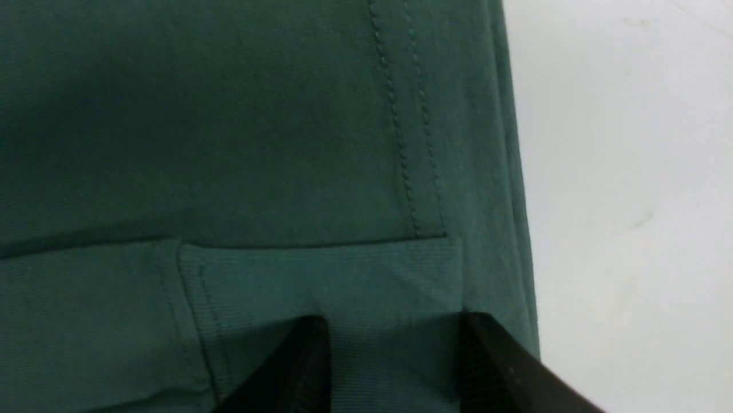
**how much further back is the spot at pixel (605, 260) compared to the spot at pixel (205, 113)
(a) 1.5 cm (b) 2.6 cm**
(b) 2.6 cm

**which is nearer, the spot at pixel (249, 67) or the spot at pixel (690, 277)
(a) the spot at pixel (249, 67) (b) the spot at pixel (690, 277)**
(a) the spot at pixel (249, 67)

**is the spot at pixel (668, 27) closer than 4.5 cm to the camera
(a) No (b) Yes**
(a) No

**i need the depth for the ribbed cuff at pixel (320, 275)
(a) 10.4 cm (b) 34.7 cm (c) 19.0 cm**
(a) 10.4 cm

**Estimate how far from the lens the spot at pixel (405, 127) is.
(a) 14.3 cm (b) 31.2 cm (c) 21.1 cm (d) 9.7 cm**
(d) 9.7 cm

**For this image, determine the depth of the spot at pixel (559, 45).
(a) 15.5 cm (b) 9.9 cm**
(b) 9.9 cm

